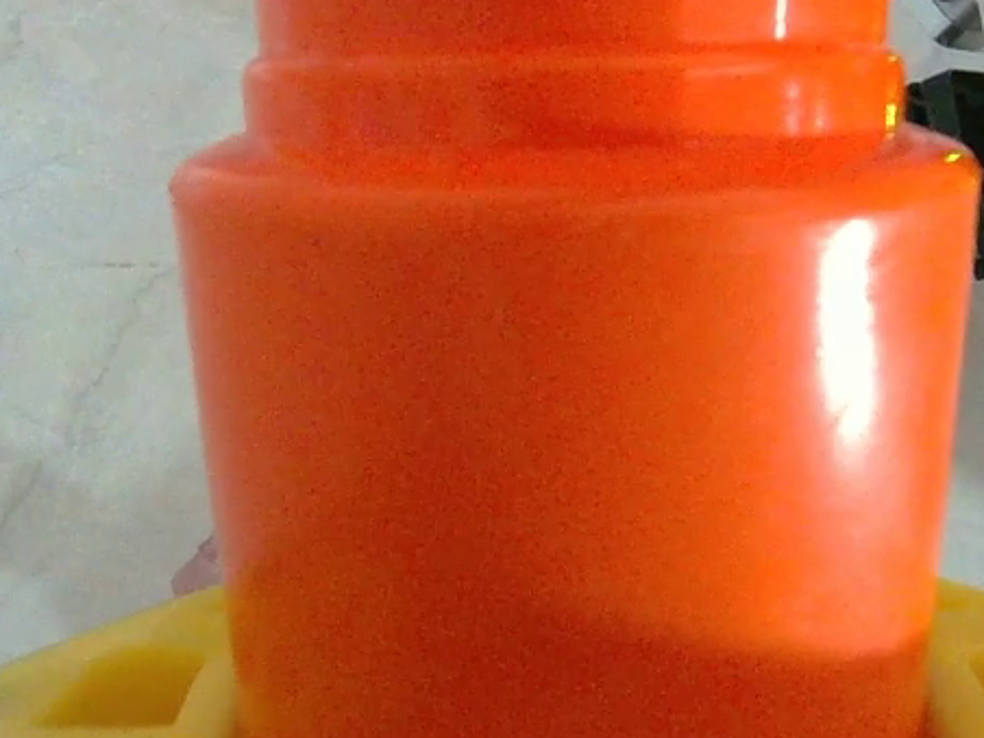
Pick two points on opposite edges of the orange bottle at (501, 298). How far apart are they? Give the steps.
True size ~ 5.4 cm
Endpoints: (188, 298), (967, 298)
Size in the image = 967 - 188 = 779 px
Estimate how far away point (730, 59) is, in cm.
5.1
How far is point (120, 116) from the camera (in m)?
0.34
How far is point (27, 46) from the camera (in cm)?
35.5
